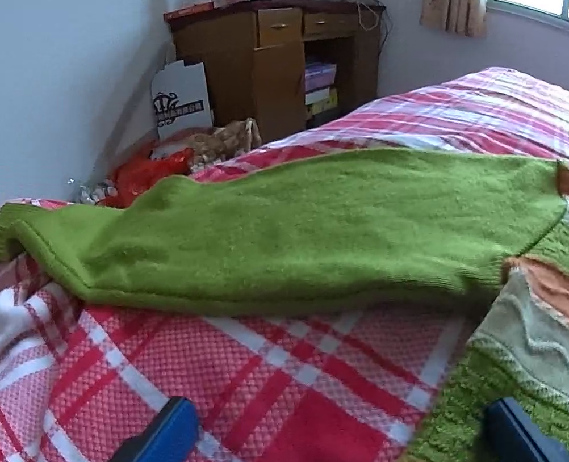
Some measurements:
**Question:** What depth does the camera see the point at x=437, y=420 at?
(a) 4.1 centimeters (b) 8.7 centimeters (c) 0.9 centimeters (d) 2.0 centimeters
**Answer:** b

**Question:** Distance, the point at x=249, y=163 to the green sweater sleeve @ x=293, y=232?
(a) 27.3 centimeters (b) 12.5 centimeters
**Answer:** b

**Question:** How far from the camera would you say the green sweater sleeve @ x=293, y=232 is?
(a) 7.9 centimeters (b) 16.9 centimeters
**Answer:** b

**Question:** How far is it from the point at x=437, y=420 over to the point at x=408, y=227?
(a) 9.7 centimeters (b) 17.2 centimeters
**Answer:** a

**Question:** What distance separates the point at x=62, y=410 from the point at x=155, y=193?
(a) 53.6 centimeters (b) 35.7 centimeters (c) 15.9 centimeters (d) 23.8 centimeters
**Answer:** c

